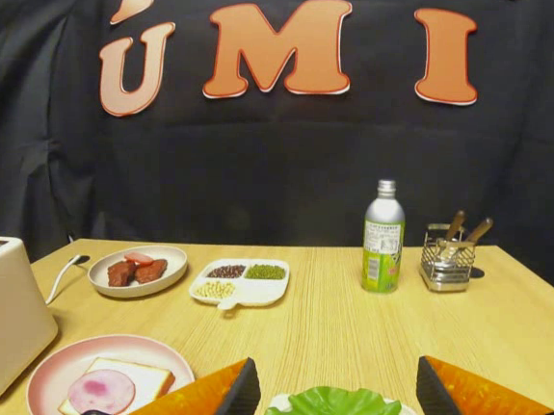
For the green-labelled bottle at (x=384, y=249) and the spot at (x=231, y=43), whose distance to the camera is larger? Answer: It's the spot at (x=231, y=43).
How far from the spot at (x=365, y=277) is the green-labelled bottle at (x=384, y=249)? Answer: I'd say 7.6cm.
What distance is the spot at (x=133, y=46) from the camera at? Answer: Its depth is about 80.6cm.
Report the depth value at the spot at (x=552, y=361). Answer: That's 22.6cm.
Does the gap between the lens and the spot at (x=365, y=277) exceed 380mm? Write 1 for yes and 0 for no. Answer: 1
